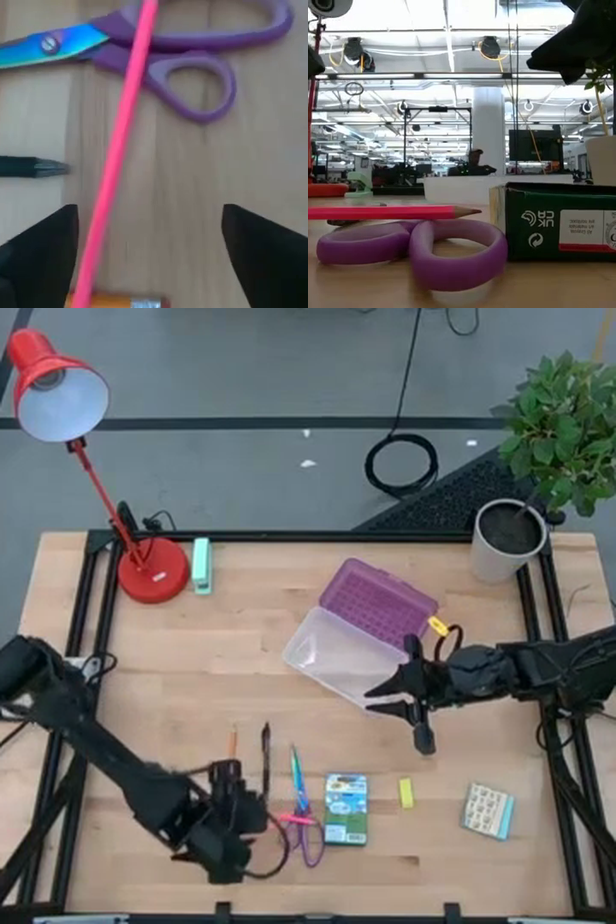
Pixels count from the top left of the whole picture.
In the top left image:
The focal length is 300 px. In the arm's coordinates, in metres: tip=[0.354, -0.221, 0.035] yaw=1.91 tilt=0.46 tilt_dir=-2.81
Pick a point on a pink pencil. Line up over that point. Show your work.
Pink pencil: at (122, 136)
Going straight down, the gripper lands at: (145, 214)
Offset right in the picture ≈ -0.012 m
Offset up in the picture ≈ 0.038 m
Picture right, in the arm's axes = (cos(yaw), sin(yaw)) = (cos(1.91), sin(1.91)) = (-0.333, 0.943)
Picture up, in the arm's axes = (-sin(yaw), cos(yaw)) = (-0.943, -0.333)
Move = offset right × picture right + offset up × picture up = -0.012 × (-0.333, 0.943) + 0.038 × (-0.943, -0.333) = (-0.032, -0.024) m
Goal = tip + move = (0.354, -0.221) + (-0.032, -0.024) = (0.322, -0.245) m
Distance to move = √((-0.032)² + (-0.024)²) = 0.040 m
Lined up to begin with (within 0.02 m)? 0.040 ≥ 0.02, so no
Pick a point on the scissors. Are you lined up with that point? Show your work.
Scissors: at (113, 57)
Going straight down, the gripper lands at: (145, 214)
Offset right in the picture ≈ -0.016 m
Offset up in the picture ≈ 0.078 m
Picture right, in the arm's axes = (cos(yaw), sin(yaw)) = (cos(1.91), sin(1.91)) = (-0.333, 0.943)
Picture up, in the arm's axes = (-sin(yaw), cos(yaw)) = (-0.943, -0.333)
Move = offset right × picture right + offset up × picture up = -0.016 × (-0.333, 0.943) + 0.078 × (-0.943, -0.333) = (-0.068, -0.041) m
Goal = tip + move = (0.354, -0.221) + (-0.068, -0.041) = (0.286, -0.262) m
Distance to move = √((-0.068)² + (-0.041)²) = 0.079 m
Lined up (within 0.02 m)? 0.079 ≥ 0.02, so no
